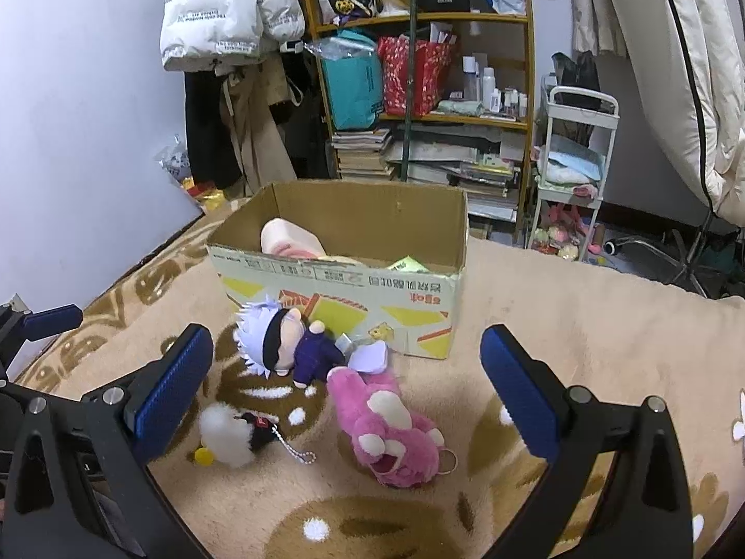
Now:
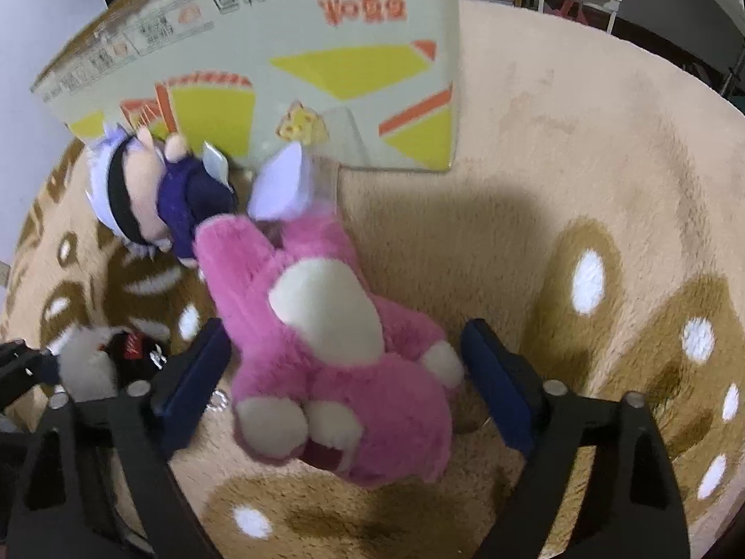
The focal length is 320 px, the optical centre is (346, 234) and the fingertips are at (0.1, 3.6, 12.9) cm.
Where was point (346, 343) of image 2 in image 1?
[398, 421]
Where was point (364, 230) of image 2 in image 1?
[401, 383]
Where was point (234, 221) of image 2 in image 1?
[349, 369]
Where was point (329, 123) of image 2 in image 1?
[395, 333]
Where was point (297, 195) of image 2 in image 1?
[383, 364]
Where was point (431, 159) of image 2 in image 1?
[437, 353]
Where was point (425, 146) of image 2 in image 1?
[435, 348]
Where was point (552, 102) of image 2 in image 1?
[508, 320]
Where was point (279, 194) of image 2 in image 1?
[372, 362]
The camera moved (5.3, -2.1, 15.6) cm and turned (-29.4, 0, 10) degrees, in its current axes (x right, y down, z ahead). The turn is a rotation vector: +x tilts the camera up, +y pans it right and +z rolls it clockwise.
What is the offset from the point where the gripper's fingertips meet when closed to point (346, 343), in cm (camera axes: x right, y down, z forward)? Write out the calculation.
In image 1: (398, 421)
Lens distortion: too large to triangulate
Depth ≈ 9.2 cm
Right of the camera ≈ 0.0 cm
Down from the camera ≈ 3.3 cm
From the fingertips = (right, down, depth) - fingertips = (0.0, 3.3, 9.2) - (0.1, 3.6, 12.9) = (-0.1, -0.3, -3.7) cm
Between the fingers? maybe
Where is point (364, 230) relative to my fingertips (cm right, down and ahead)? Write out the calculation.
In image 1: (401, 383)
Lens distortion: too large to triangulate
Depth ≈ 14.4 cm
Right of the camera = (x - centre x) × depth / focal length = (364 - 346) × 14.4 / 320 = 0.8 cm
Down from the camera = (y - centre y) × depth / focal length = (230 - 234) × 14.4 / 320 = -0.2 cm
From the fingertips = (right, down, depth) - fingertips = (0.8, -0.2, 14.4) - (0.1, 3.6, 12.9) = (0.7, -3.8, 1.5) cm
Between the fingers? no
